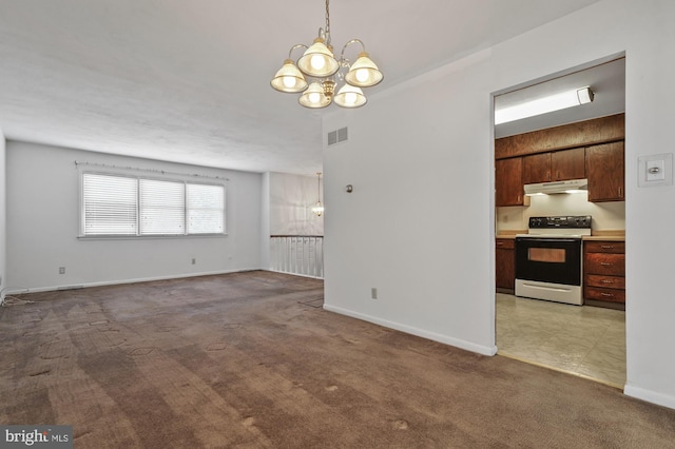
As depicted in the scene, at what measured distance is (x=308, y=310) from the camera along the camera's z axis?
4434 millimetres

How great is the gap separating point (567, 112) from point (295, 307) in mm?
4370

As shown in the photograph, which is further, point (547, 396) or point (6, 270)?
point (6, 270)

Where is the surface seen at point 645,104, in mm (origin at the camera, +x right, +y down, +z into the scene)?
(1933, -750, 2072)

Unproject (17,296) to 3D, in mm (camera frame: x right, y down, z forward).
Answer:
(-5176, 1168, 5348)

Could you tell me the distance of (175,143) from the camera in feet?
18.9

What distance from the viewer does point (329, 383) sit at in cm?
233

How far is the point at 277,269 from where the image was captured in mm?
8523

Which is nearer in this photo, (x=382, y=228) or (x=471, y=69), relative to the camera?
(x=471, y=69)

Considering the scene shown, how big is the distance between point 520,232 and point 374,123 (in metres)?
3.53

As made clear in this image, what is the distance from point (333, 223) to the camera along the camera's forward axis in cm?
434

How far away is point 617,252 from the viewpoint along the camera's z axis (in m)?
4.35

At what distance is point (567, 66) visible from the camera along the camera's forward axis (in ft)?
7.86

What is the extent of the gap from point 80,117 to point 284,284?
412 cm

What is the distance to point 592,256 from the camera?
4543mm

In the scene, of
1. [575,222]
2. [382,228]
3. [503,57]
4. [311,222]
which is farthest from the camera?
[311,222]

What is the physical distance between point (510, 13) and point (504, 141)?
3.56 m

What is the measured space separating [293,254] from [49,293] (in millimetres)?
4640

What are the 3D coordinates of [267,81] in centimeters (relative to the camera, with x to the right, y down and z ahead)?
(-73, -148, 343)

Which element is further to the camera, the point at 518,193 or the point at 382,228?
the point at 518,193

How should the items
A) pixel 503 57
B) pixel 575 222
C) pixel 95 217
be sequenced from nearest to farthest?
pixel 503 57, pixel 575 222, pixel 95 217

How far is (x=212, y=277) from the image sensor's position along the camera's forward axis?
7422mm

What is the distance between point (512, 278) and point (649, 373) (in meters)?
3.44
